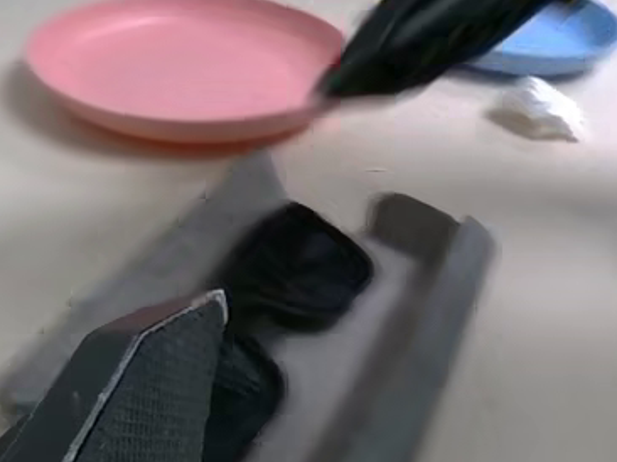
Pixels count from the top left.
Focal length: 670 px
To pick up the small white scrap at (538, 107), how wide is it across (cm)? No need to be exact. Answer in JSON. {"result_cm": 4}
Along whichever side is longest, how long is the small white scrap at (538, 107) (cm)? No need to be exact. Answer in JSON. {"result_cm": 6}
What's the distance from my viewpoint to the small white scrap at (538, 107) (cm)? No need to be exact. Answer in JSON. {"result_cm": 41}
